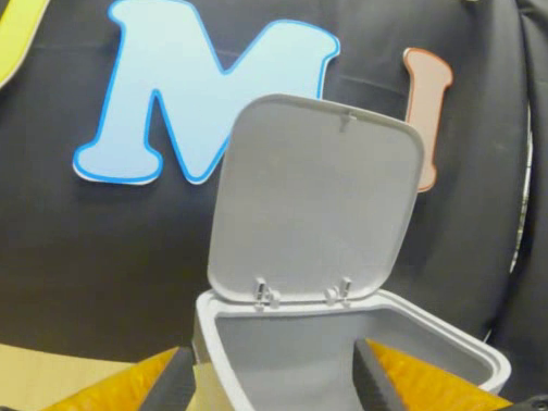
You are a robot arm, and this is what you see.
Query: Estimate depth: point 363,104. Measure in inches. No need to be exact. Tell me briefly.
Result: Around 24 inches.
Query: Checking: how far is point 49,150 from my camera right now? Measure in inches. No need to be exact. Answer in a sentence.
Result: That's 17 inches.
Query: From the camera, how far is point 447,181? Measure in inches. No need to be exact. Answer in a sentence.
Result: It's about 28 inches away.
